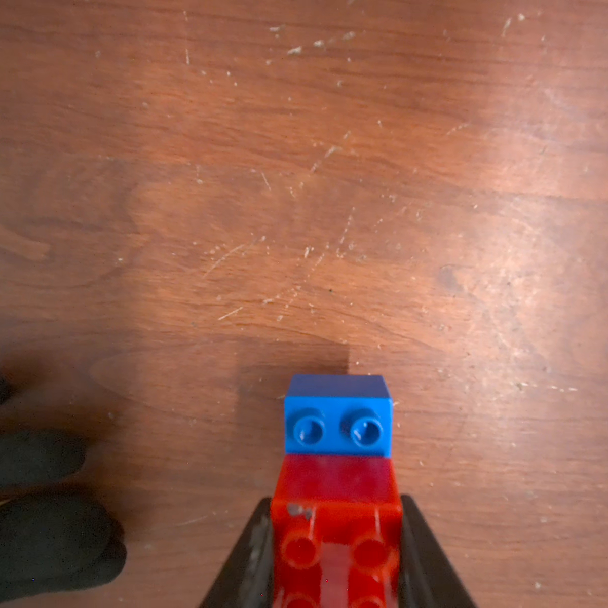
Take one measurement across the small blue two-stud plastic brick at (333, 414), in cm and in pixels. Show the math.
Actual span ≈ 3.0 cm
Edge pixels: (285, 413), (391, 416)
Apparent span = √((391 - 285)² + (416 - 413)²) = 106 px
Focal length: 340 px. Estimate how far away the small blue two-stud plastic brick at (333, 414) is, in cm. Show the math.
Depth = focal length · actual span / apparent span = 340 · 3.0 / 106 = 9.6 cm
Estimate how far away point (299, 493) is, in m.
0.082
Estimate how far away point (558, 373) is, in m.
0.141
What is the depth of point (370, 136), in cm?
12.5
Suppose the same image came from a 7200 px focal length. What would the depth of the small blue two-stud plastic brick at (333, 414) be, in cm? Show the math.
Depth = focal length · actual span / apparent span = 7200 · 3.0 / 106 = 203.8 cm
